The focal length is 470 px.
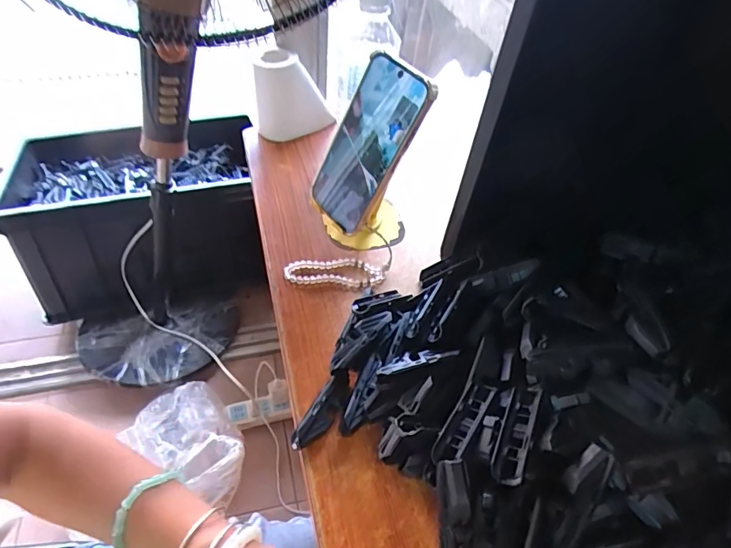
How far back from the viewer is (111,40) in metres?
1.740

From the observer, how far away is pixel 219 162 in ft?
4.081

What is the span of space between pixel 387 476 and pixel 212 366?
28.50 inches

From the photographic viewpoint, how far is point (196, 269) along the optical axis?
1109 millimetres

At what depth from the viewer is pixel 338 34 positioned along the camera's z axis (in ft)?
2.040

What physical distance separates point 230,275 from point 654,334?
978 millimetres

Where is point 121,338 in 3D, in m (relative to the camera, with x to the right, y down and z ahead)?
(-0.554, 0.146, 1.012)

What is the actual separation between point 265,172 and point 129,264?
0.594 m

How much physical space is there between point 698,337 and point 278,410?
2.586 ft

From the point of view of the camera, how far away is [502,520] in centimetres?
32.1

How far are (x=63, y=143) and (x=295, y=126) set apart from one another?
2.517ft

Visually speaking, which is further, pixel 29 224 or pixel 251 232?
pixel 251 232

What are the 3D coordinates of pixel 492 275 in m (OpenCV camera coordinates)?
(0.118, 0.001, 0.447)

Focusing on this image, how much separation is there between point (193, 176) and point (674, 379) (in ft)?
3.848

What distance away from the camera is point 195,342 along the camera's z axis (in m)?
1.025

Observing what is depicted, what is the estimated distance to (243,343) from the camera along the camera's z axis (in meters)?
1.078

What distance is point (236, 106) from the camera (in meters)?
1.183

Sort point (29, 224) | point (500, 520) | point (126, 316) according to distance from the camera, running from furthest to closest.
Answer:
point (126, 316), point (29, 224), point (500, 520)

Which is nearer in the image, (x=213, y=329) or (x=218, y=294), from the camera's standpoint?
(x=213, y=329)

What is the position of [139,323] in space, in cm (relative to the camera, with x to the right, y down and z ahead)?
(-52.9, 11.6, 105.0)

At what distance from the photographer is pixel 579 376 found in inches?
13.75

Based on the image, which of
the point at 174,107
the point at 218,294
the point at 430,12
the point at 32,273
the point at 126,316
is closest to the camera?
the point at 174,107

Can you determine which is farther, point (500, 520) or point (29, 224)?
point (29, 224)
